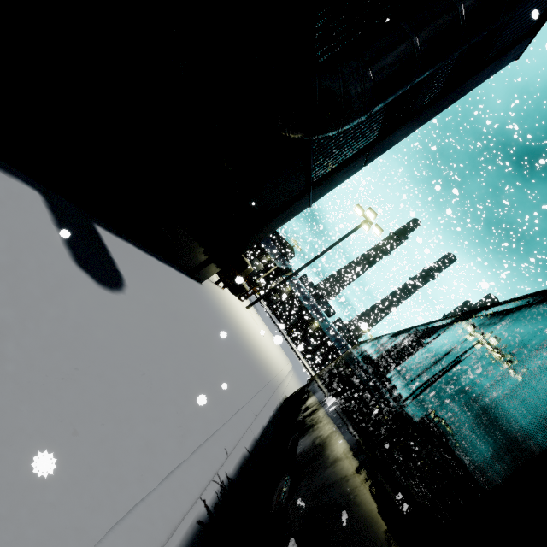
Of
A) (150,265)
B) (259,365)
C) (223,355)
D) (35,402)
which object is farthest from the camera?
(259,365)

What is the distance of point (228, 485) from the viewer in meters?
3.77

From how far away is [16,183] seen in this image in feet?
11.6

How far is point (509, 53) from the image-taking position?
32.2ft

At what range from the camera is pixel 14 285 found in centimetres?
247

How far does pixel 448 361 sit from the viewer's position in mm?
2383

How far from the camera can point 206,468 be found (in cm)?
317

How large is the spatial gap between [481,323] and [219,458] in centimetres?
344

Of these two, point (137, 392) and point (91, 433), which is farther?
point (137, 392)

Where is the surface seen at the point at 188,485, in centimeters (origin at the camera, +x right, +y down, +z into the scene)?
(-85, 212, 274)

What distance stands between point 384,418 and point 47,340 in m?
2.93

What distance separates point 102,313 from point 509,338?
4.05 m

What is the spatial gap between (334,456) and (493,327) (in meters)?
1.74

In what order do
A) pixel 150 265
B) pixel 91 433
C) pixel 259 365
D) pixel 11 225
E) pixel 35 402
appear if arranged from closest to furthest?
pixel 35 402 < pixel 91 433 < pixel 11 225 < pixel 150 265 < pixel 259 365

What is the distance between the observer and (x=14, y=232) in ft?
9.50

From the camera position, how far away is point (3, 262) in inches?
99.9

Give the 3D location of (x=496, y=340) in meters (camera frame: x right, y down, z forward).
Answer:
(1.70, 0.51, 2.08)

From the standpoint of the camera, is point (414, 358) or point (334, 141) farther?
point (334, 141)

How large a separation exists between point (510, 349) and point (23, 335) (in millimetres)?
3614

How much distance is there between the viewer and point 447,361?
240cm

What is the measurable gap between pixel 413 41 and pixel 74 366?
18.9 feet

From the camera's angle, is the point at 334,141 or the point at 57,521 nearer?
the point at 57,521

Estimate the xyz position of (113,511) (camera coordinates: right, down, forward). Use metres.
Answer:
(-1.15, 1.70, 1.96)
